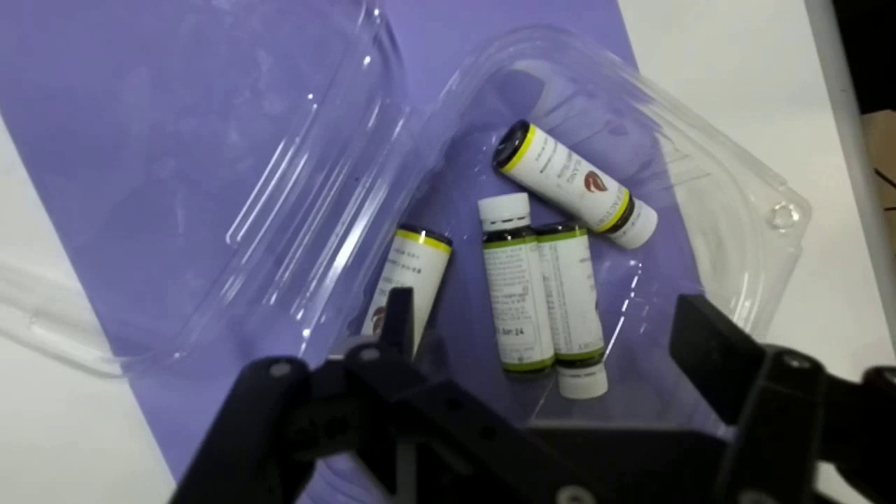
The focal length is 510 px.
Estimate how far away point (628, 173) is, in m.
0.25
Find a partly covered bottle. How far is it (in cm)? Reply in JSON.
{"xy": [409, 269], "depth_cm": 20.3}
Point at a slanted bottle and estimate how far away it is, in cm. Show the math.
Pixel: (566, 178)
Edges: (502, 139), (649, 238)
Span in the image = √((649 - 502)² + (238 - 139)²) = 177 px
Physical span ≈ 8.2 cm
Distance = focal length × physical span / span in the image = 510 × 8.2 / 177 = 23.6 cm
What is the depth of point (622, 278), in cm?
25.4
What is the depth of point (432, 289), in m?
0.21
